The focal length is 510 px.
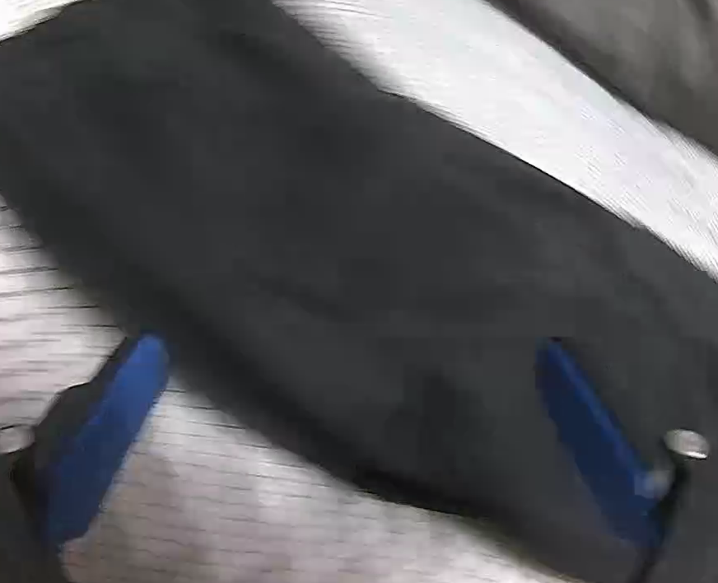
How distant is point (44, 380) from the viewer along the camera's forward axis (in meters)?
0.170

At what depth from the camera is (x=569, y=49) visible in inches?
21.02

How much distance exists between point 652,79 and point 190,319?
603mm

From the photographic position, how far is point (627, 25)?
19.73 inches

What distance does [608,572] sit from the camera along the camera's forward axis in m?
0.206

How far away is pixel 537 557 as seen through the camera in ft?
0.692

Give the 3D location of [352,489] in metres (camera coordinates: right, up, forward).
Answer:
(-0.002, -0.083, 0.201)

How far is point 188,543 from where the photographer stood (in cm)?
16.8

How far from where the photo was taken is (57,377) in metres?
0.173

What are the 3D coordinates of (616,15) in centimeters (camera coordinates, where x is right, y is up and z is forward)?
(32.4, 32.6, 50.1)

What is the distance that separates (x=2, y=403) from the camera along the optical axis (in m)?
0.159

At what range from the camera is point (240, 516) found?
0.593 ft

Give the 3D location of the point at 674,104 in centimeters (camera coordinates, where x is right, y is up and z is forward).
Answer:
(40.7, 21.9, 52.7)
